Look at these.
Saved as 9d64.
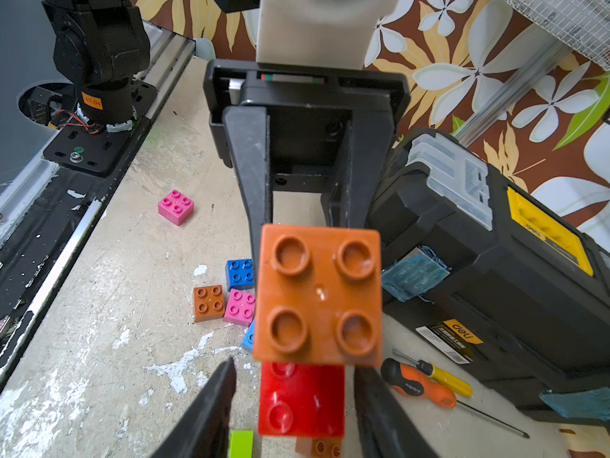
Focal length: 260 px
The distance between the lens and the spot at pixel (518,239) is 11.4 inches.
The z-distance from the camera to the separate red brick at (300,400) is 3.5 inches.
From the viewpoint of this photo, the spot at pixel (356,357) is 2.5 inches away.
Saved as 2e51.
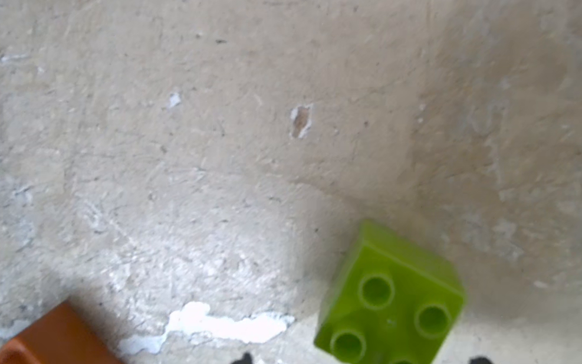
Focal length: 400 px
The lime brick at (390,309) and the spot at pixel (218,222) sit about 2.5 inches from each other.
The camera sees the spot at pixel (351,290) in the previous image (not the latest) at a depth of 2.6 inches.
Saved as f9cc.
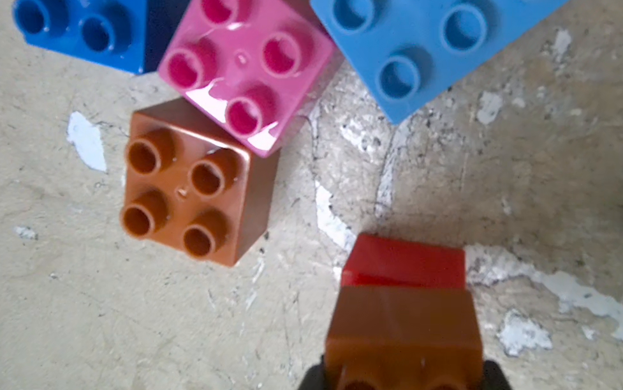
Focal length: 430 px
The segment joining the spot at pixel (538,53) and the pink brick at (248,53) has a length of 2.7 inches.
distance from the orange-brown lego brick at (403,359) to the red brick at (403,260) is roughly 1.3 inches
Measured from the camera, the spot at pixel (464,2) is 3.1 inches away.
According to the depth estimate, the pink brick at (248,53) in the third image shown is 3.9 inches from the camera.
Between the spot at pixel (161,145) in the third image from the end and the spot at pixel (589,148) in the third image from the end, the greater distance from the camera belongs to the spot at pixel (589,148) in the third image from the end.
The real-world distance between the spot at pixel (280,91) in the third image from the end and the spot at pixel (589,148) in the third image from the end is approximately 26.6 inches.
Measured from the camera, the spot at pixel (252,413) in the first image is 10.4 inches away.
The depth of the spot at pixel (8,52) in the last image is 5.7 inches.
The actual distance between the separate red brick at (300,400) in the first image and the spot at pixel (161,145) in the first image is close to 16.3 inches.
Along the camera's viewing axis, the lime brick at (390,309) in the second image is 3.5 inches out.
